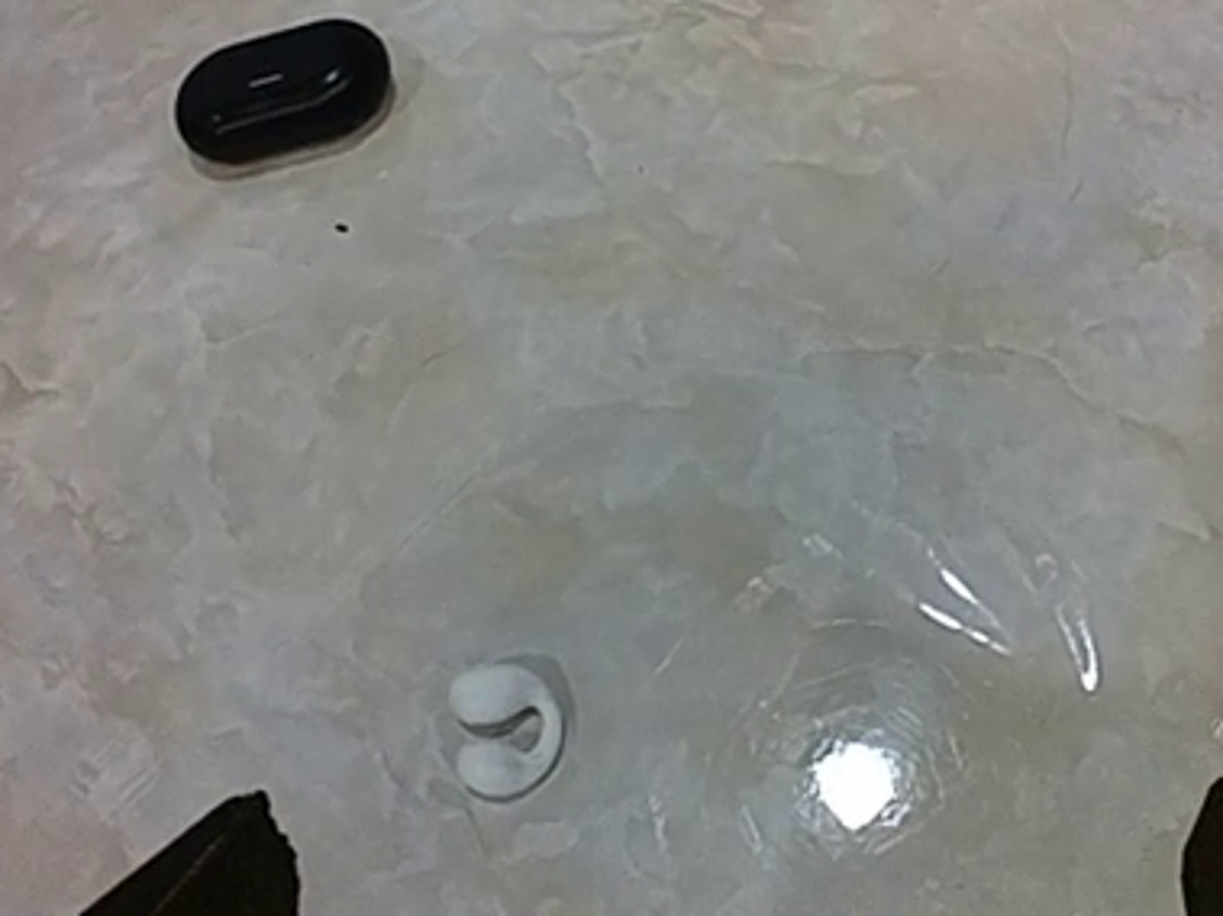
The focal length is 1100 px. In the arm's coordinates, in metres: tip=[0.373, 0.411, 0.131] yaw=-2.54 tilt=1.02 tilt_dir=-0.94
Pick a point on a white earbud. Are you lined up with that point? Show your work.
White earbud: at (492, 695)
Going straight down, the gripper lands at: (775, 910)
Error right in the picture ≈ -0.056 m
Error up in the picture ≈ 0.042 m
Picture right, in the arm's axes = (cos(yaw), sin(yaw)) = (cos(-2.54), sin(-2.54)) = (-0.824, -0.566)
Picture up, in the arm's axes = (-sin(yaw), cos(yaw)) = (0.566, -0.824)
Move = error right * picture right + error up * picture up = -0.056 * (-0.824, -0.566) + 0.042 * (0.566, -0.824) = (0.070, -0.003) m
Target = tip + move = (0.373, 0.411) + (0.070, -0.003) = (0.443, 0.408) m
Length of the move = sqrt(0.070^2 + (-0.003)^2) = 0.070 m
Lined up (within 0.02 m)? 0.070 >= 0.02, so no
